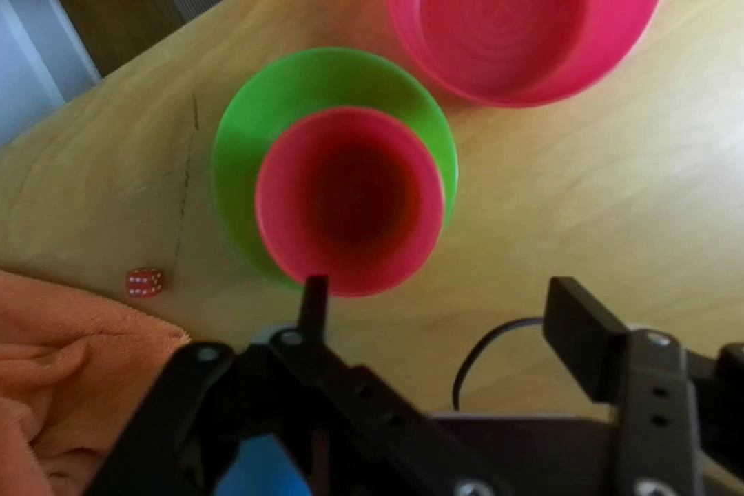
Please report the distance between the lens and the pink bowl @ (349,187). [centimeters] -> Roughly 28.6 cm from the viewpoint.
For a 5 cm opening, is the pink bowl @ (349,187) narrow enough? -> no
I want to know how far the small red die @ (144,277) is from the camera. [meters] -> Approximately 0.296 m.
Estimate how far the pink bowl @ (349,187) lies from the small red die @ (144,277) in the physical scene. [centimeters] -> approx 13.1 cm
